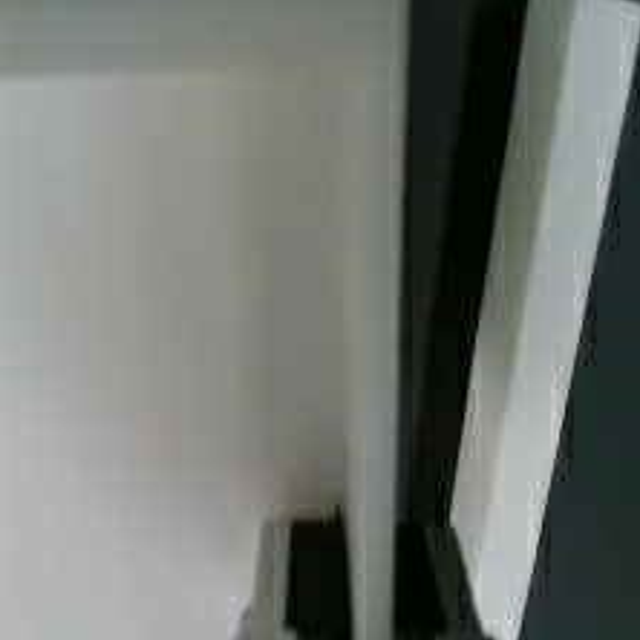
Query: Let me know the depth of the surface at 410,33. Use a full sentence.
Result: Relative to the camera, the surface at 410,33 sits at a depth of 15.4 centimeters.
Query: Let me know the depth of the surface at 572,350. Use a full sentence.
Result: Relative to the camera, the surface at 572,350 sits at a depth of 15.2 centimeters.
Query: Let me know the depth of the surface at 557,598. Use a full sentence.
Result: Relative to the camera, the surface at 557,598 sits at a depth of 20.9 centimeters.
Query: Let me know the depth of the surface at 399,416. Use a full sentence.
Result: Relative to the camera, the surface at 399,416 sits at a depth of 18.1 centimeters.
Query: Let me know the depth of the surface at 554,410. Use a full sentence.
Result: Relative to the camera, the surface at 554,410 sits at a depth of 15.7 centimeters.
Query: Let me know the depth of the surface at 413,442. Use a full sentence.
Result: Relative to the camera, the surface at 413,442 sits at a depth of 18.8 centimeters.
